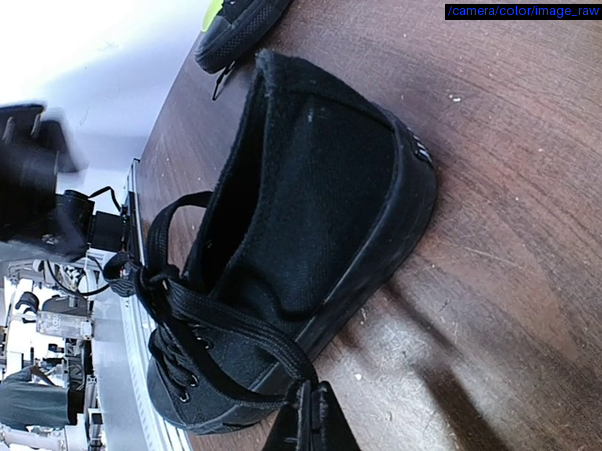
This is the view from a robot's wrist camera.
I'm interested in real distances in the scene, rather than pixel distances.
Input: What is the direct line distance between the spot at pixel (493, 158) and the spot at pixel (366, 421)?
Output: 4.6 inches
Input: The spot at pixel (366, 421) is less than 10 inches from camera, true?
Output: yep
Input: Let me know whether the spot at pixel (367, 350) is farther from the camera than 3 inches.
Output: yep
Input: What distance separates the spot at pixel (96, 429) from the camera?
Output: 21.6 inches
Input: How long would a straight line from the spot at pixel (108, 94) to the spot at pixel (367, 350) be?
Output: 25.2 inches
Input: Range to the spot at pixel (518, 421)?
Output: 2.9 inches
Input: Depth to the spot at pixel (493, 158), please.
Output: 4.0 inches
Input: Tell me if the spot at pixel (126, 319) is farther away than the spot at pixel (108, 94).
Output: nope
